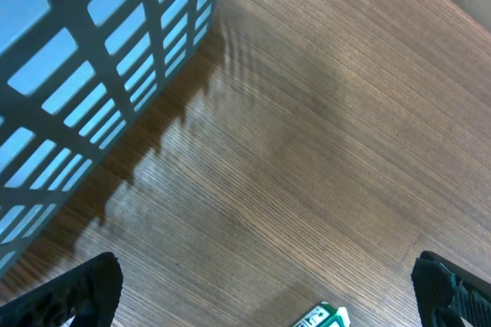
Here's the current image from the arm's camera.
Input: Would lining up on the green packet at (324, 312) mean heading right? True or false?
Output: true
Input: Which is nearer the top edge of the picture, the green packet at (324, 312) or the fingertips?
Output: The fingertips are nearer the top of the picture than the green packet at (324, 312).
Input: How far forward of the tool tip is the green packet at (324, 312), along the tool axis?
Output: Close to 0.096 m.
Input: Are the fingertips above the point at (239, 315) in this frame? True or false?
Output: True.
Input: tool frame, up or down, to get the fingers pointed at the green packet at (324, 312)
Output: Move down.
